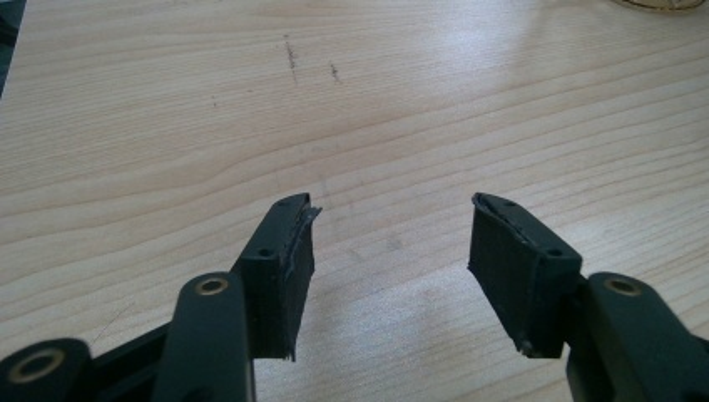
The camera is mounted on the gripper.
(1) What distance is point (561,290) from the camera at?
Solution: That's 7.2 cm.
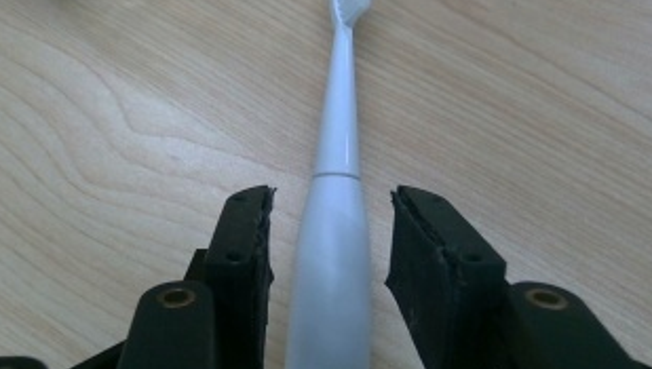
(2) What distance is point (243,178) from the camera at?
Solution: That's 16.2 cm.
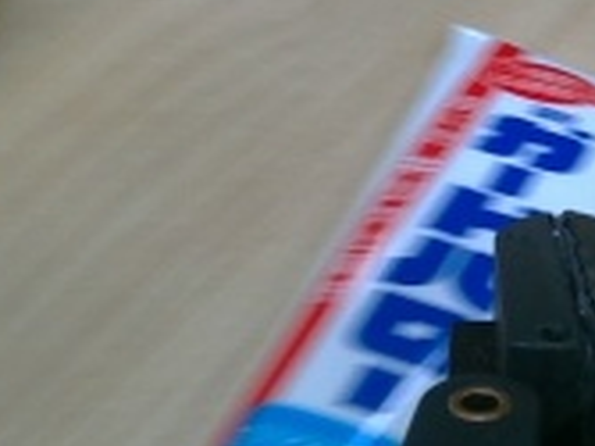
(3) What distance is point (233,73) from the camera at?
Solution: That's 19.2 cm.
